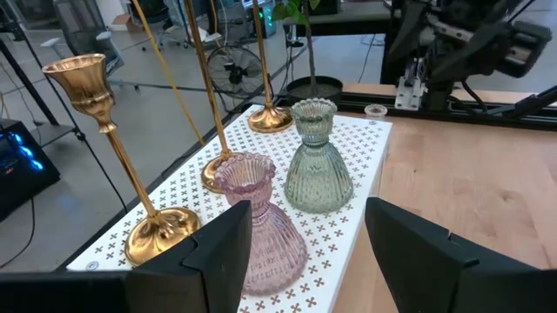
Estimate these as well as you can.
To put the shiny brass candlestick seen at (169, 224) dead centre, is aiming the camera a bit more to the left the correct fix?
yes
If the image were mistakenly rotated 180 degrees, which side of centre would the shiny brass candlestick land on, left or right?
right
